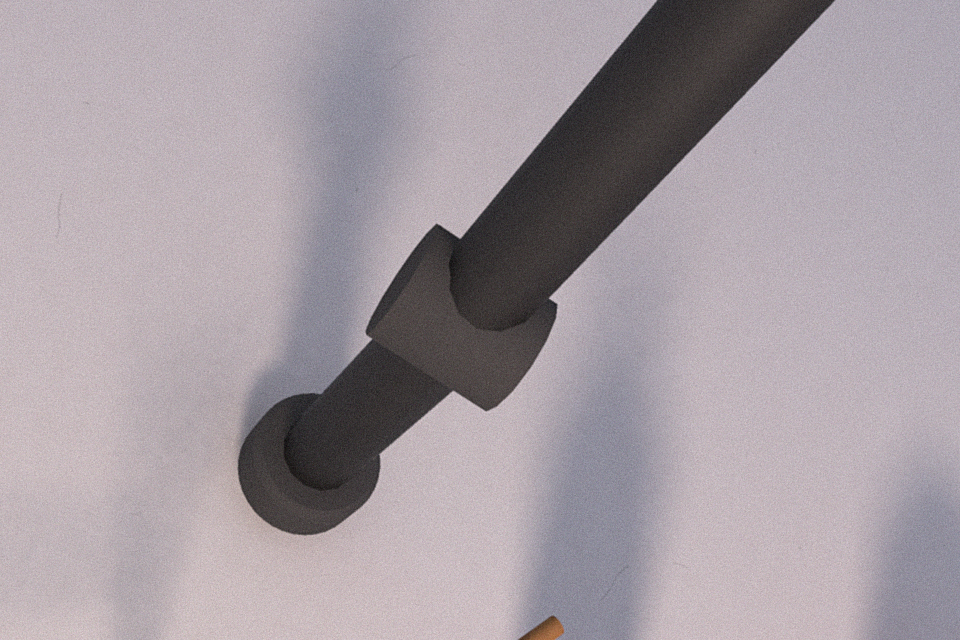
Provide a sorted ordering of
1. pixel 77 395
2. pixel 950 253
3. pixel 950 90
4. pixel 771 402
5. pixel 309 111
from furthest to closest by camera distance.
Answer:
1. pixel 950 90
2. pixel 950 253
3. pixel 771 402
4. pixel 309 111
5. pixel 77 395

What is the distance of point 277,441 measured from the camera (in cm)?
56.7

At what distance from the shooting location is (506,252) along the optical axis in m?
0.399

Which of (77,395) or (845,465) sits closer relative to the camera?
(77,395)

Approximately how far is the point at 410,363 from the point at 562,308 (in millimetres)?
308

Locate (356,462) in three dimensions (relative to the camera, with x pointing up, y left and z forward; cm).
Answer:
(-6.9, 6.0, 53.4)

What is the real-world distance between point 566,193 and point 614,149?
0.025 m

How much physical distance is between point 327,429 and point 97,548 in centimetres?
13.0

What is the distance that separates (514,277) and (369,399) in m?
0.112

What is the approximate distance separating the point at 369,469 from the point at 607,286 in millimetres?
262

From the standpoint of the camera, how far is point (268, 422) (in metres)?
0.570

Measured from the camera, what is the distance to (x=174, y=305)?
24.12 inches

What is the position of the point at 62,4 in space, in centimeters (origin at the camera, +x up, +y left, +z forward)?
(19.0, 25.2, 66.5)

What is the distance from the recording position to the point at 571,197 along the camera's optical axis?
37.7 centimetres

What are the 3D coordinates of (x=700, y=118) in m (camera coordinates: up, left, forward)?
(0.064, -0.070, 0.349)

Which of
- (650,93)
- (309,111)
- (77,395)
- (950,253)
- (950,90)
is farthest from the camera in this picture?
(950,90)

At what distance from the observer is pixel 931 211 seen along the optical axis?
1.009 meters

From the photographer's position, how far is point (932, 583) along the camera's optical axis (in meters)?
0.798

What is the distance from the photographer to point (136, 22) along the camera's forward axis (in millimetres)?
685

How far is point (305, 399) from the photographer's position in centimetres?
58.6

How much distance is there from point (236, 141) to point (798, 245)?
1.525 feet

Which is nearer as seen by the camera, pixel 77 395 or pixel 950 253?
pixel 77 395

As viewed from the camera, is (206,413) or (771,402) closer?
(206,413)
